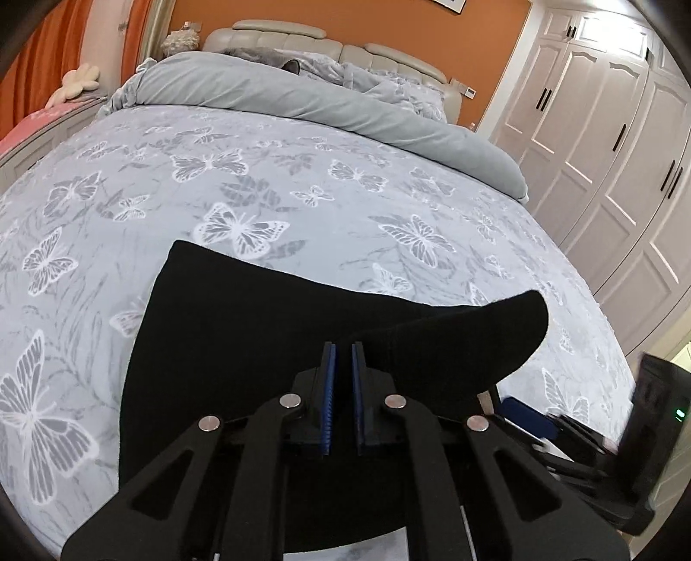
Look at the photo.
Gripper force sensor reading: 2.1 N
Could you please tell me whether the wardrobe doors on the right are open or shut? They are shut
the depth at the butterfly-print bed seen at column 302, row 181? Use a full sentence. The range from the camera to the butterfly-print bed seen at column 302, row 181 is 17.4 in.
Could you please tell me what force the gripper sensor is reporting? The gripper force sensor is reporting 2.1 N.
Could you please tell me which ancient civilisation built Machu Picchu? Machu Picchu was built by the Inca civilisation.
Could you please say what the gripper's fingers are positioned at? A piece of black cloth
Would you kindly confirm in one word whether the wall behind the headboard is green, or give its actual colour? Orange
